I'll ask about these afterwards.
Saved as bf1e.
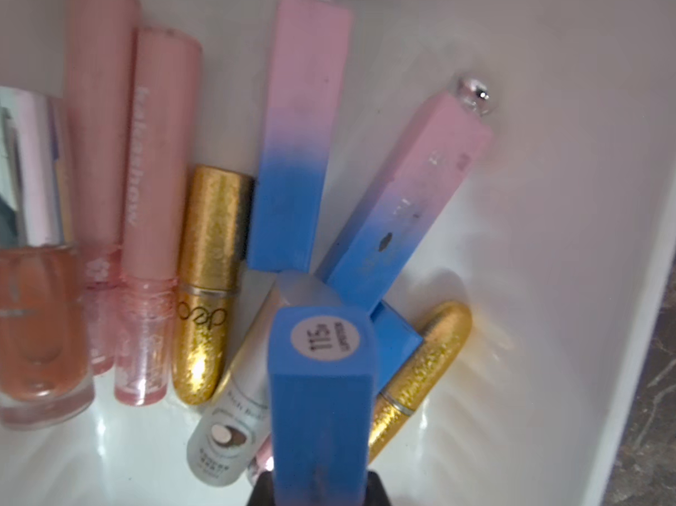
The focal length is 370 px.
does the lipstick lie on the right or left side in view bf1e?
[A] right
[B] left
B
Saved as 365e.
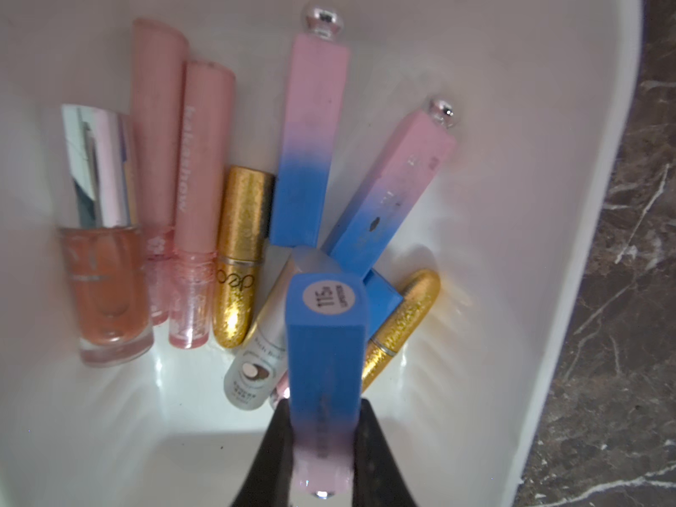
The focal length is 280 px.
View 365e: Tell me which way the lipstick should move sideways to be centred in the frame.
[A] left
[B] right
B
